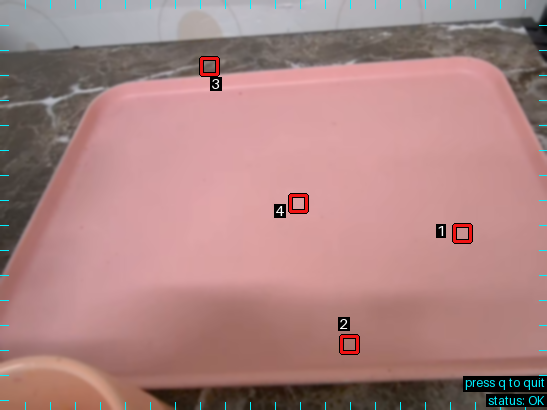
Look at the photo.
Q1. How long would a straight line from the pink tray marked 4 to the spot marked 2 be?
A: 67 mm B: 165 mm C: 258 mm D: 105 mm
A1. D

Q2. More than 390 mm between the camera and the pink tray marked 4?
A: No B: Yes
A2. A

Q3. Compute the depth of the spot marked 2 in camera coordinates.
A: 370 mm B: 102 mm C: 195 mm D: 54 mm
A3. C

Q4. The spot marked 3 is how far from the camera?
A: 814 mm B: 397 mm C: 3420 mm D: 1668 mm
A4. B

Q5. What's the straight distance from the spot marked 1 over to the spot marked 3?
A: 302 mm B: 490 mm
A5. A

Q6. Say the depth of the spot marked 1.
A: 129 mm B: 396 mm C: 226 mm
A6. C

